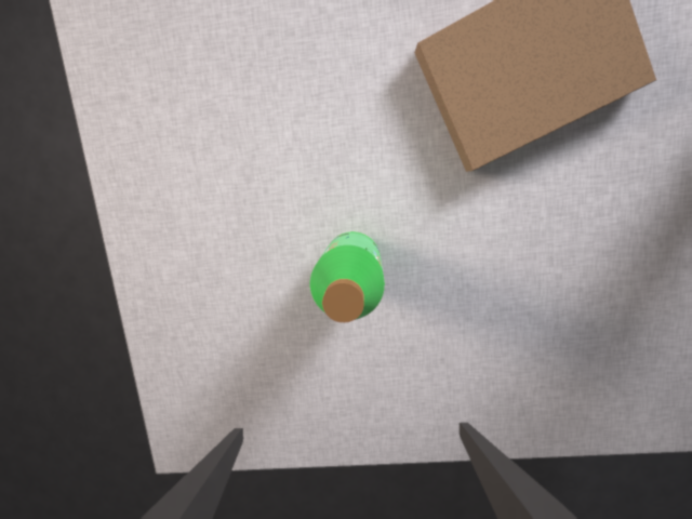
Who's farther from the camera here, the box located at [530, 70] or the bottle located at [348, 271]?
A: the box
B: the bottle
A
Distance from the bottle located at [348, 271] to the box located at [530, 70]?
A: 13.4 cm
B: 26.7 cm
B
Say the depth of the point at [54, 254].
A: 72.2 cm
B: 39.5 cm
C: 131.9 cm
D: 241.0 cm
C
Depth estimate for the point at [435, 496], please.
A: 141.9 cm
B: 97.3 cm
A
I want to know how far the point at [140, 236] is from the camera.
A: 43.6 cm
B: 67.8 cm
A
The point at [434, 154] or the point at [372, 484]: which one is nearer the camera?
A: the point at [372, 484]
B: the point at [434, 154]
B
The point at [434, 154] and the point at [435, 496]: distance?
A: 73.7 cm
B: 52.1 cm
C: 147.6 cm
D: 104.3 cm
C
